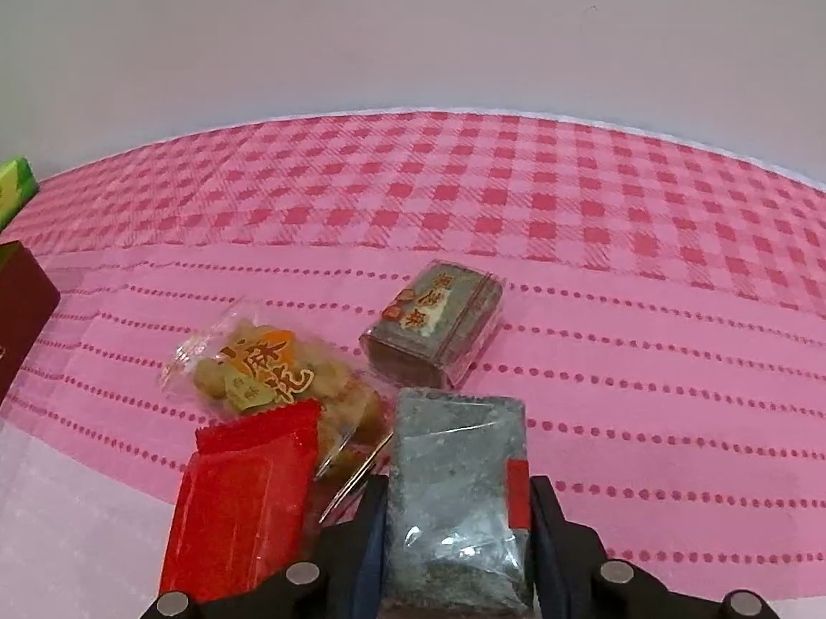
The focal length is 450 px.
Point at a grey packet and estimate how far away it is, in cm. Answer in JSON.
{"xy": [458, 557], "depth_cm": 9.3}
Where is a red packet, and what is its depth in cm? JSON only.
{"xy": [237, 524], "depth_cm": 9.6}
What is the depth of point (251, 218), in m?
0.217
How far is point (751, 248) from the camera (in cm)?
19.3
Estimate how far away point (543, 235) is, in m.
0.195
